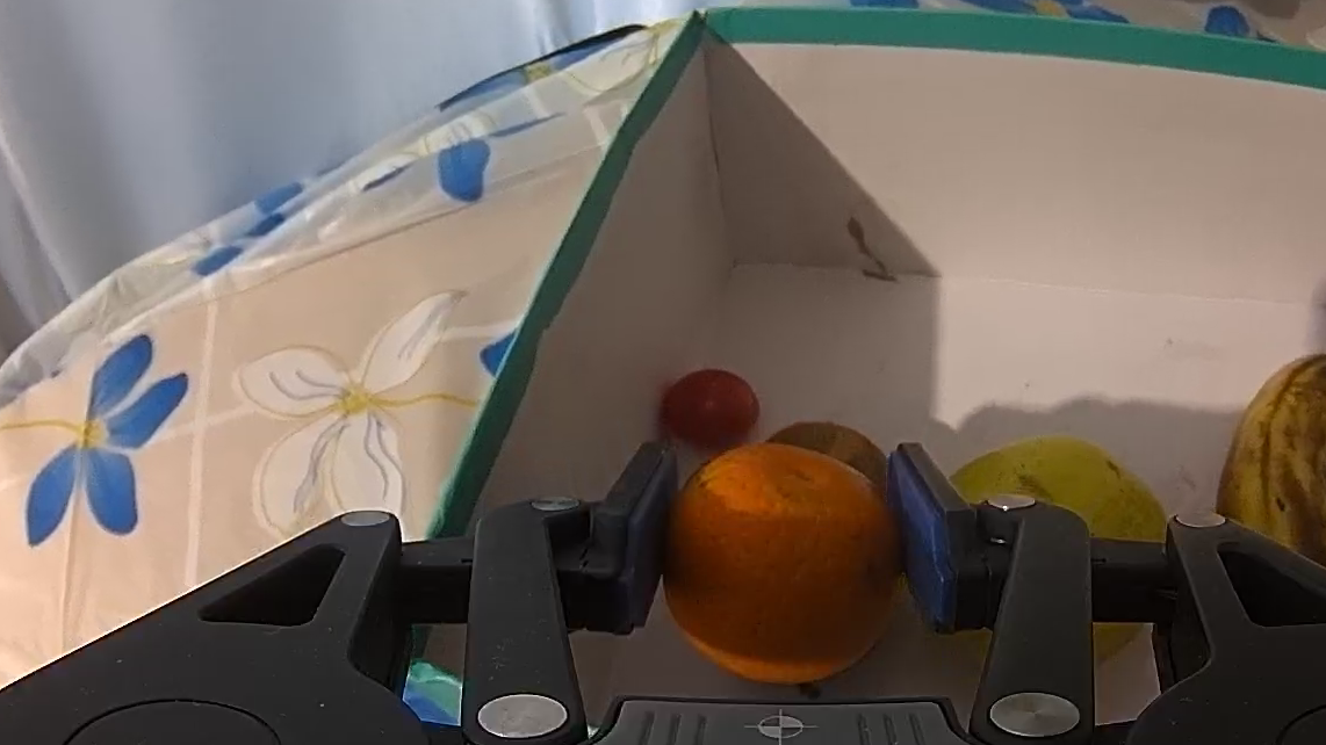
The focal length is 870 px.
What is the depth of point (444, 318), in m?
0.319
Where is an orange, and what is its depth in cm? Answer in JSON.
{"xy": [777, 539], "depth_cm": 11.9}
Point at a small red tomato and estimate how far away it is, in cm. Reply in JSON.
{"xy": [713, 407], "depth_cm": 25.8}
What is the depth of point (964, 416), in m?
0.271
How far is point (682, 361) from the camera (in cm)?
27.7
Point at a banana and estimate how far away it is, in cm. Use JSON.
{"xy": [1294, 428], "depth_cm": 21.6}
